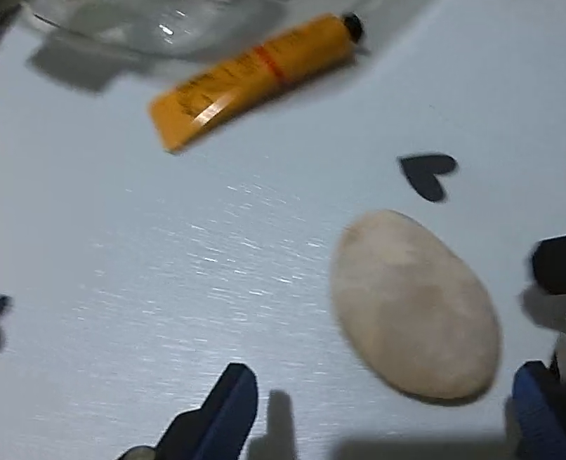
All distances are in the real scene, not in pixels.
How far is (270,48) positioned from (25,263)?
14.6 centimetres

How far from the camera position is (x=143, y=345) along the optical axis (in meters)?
0.15

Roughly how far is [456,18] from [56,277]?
248 mm

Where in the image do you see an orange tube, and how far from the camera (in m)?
(261, 79), 0.188 m

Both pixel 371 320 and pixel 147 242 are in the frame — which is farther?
pixel 147 242

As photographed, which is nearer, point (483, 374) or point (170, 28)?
point (483, 374)

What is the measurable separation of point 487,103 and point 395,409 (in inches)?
5.84

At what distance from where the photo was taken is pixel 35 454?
0.435 ft

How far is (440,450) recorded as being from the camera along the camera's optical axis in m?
0.12

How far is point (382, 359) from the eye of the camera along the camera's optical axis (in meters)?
0.14

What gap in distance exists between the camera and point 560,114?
18.2cm

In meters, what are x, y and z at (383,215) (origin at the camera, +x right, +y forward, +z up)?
(0.038, 0.163, 0.006)

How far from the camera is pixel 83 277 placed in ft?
0.54

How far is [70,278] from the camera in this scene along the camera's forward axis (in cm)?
16.4

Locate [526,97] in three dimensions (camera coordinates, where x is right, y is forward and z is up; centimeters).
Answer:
(12.0, 18.9, 7.1)

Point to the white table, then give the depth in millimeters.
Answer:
(107, 268), 164 millimeters

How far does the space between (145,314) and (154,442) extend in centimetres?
4.6

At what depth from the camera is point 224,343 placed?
146 millimetres

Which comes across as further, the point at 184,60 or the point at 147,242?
the point at 184,60
